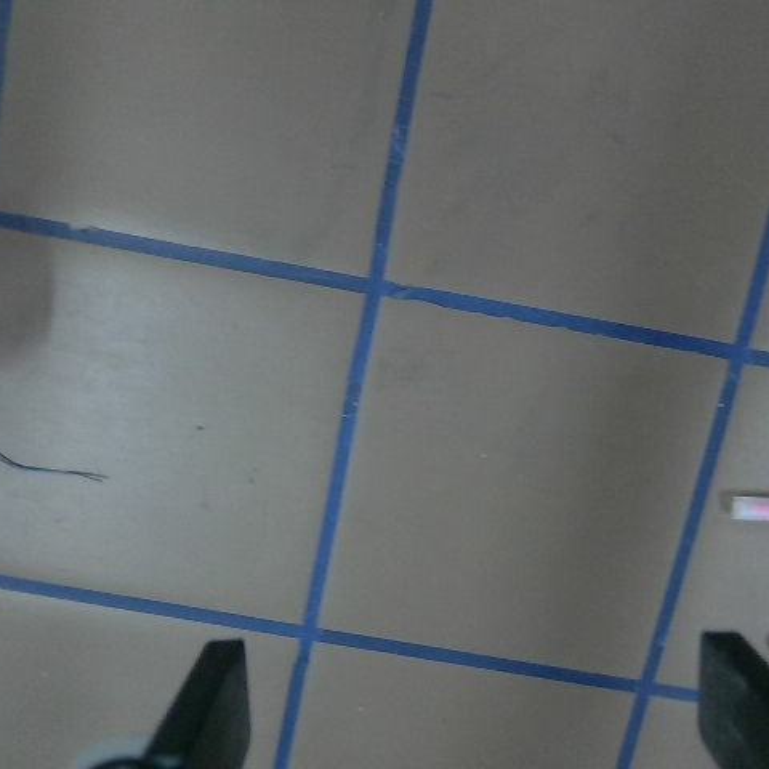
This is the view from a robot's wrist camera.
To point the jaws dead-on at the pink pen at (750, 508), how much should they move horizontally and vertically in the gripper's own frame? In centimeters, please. You'd move 20.9 cm right and 6.0 cm down.
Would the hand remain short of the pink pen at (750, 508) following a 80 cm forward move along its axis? Nope
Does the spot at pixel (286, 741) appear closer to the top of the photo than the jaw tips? Nope.
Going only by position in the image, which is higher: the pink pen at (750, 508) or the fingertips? The pink pen at (750, 508) is higher in the image.
